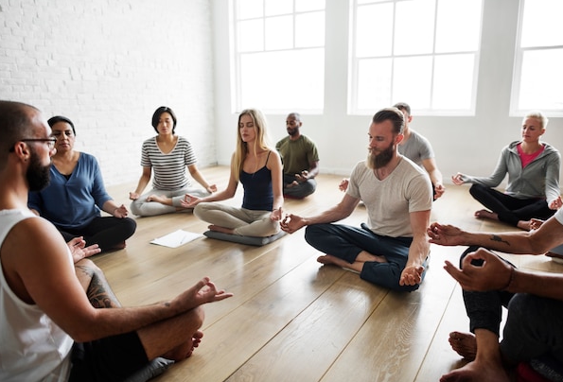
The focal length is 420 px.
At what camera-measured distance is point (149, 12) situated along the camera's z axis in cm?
630

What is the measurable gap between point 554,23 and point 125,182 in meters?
6.06

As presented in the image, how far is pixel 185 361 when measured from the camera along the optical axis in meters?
1.79

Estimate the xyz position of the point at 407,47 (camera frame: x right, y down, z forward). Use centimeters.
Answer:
(181, -206, 604)

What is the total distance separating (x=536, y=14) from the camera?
524 cm

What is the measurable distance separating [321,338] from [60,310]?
1.19 meters

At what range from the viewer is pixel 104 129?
5771 mm

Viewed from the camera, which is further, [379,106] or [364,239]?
[379,106]

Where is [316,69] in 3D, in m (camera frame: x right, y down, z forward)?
(0.57, -1.97, 6.84)

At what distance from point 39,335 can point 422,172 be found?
1993 millimetres

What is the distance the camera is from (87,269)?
1799mm

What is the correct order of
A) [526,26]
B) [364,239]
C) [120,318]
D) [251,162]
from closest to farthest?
[120,318]
[364,239]
[251,162]
[526,26]

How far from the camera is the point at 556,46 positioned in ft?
17.1

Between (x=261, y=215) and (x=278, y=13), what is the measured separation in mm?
4780

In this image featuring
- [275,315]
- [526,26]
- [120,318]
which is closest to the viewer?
[120,318]

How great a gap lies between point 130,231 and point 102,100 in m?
3.19

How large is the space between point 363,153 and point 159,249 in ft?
13.2

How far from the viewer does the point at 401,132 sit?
8.07 ft

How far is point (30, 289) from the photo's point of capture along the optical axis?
111 centimetres

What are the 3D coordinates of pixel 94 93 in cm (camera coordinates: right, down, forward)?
(-248, -129, 558)

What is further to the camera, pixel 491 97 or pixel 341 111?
pixel 341 111

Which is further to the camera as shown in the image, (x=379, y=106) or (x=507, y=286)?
(x=379, y=106)

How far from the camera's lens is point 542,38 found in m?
5.25
